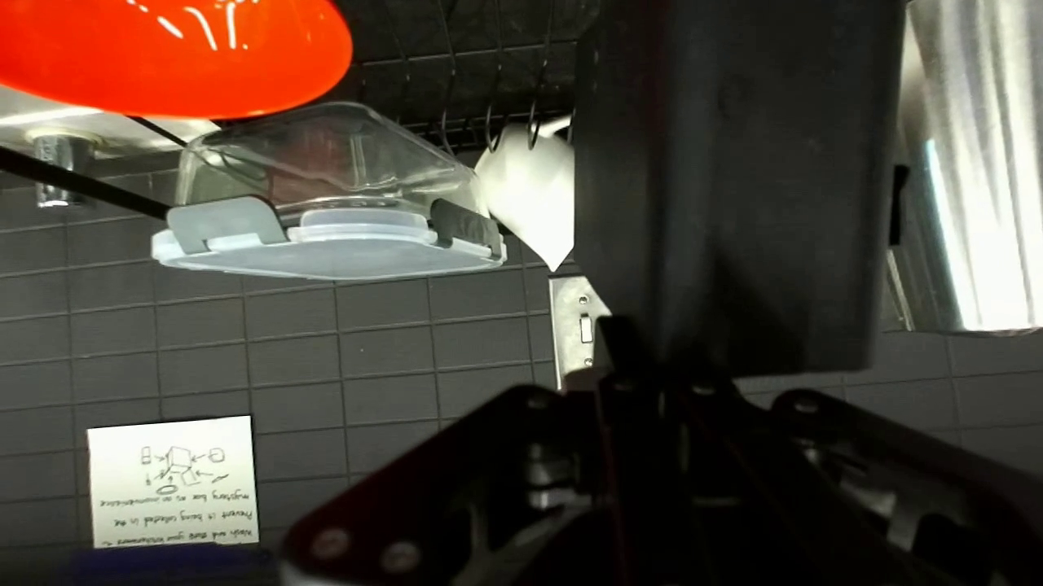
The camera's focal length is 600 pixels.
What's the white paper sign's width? The true width of the white paper sign is 12.1 centimetres.
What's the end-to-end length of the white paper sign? The longest visible dimension of the white paper sign is 17.7 centimetres.
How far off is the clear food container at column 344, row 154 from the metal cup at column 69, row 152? The metal cup at column 69, row 152 and the clear food container at column 344, row 154 sit about 38.3 centimetres from each other.
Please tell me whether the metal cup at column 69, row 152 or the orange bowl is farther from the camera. In terms of distance to the camera, between the metal cup at column 69, row 152 and the orange bowl the larger belongs to the metal cup.
